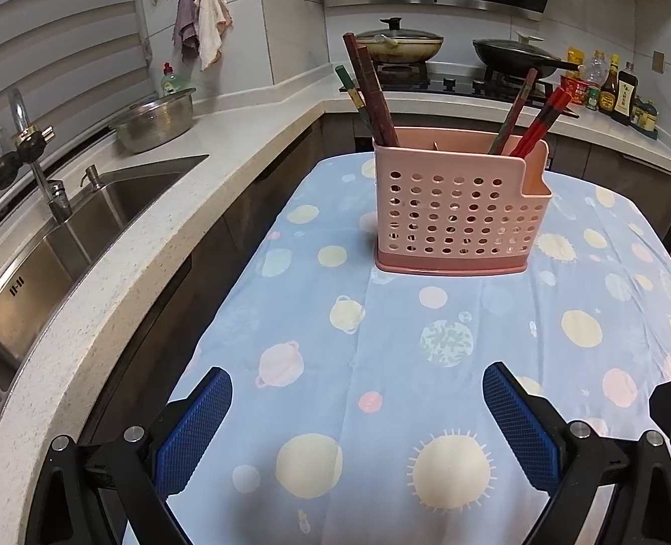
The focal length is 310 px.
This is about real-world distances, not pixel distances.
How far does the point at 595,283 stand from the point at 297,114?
67.8 centimetres

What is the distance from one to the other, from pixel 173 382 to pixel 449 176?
1.338 ft

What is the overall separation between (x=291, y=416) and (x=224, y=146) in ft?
1.705

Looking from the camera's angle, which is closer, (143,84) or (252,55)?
(252,55)

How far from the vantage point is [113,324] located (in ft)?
0.838

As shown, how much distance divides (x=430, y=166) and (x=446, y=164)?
0.014m

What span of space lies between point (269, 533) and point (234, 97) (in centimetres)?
99.7

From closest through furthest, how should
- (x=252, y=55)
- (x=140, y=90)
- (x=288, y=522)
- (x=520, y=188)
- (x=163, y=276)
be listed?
(x=288, y=522), (x=520, y=188), (x=163, y=276), (x=252, y=55), (x=140, y=90)

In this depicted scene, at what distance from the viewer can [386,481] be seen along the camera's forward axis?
187 millimetres

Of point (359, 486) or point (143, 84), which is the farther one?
point (143, 84)

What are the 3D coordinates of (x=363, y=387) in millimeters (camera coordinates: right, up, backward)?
(23, -96, -246)

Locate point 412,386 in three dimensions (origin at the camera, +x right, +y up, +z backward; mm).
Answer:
(64, -95, -241)

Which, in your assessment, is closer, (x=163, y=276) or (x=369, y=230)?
(x=163, y=276)

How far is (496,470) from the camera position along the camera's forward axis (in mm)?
177

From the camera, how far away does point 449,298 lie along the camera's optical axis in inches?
11.95

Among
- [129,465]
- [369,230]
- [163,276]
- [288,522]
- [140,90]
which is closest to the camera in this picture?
[129,465]

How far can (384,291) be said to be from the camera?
31.9 centimetres

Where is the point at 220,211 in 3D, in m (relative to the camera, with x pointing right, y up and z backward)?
(-0.169, 0.089, -0.428)

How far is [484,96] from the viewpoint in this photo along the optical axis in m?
0.711

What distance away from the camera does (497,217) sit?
270mm

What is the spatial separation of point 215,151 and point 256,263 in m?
0.317

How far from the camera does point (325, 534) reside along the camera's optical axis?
0.160 metres

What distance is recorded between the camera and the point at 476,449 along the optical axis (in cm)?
19.3
